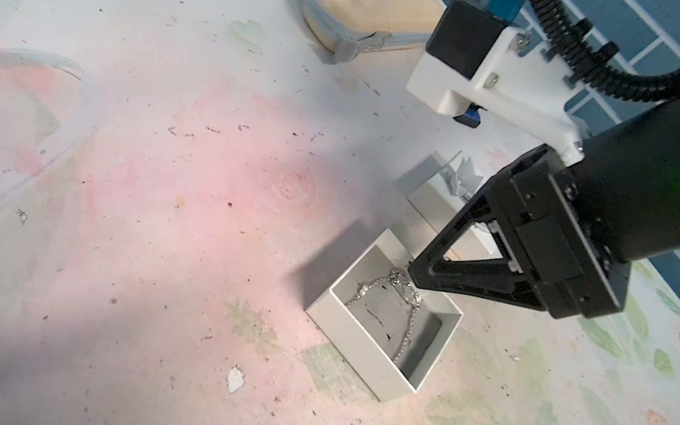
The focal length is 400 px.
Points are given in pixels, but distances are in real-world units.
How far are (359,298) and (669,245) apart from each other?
0.15 m

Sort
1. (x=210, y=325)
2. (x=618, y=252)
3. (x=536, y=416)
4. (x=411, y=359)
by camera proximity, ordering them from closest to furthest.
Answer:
(x=618, y=252)
(x=210, y=325)
(x=411, y=359)
(x=536, y=416)

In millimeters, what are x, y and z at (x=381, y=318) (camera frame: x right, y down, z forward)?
(25, 66, 268)

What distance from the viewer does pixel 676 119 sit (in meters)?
0.18

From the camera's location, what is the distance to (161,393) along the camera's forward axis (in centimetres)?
17.6

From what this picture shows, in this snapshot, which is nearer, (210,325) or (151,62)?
(210,325)

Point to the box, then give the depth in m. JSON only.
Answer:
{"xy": [360, 355], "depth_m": 0.235}

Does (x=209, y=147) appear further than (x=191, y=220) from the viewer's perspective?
Yes

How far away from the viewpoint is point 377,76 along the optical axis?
434 mm

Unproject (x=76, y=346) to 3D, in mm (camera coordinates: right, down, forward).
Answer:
(-122, 58, 165)

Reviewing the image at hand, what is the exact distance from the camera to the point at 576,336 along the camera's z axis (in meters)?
0.39

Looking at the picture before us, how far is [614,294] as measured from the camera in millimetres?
174

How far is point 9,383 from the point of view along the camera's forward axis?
145mm

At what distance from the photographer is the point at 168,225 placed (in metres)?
0.22

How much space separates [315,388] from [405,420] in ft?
0.20

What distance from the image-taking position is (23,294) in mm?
163

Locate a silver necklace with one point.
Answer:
(403, 320)

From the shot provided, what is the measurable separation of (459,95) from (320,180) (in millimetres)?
120

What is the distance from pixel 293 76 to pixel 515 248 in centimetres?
23.9
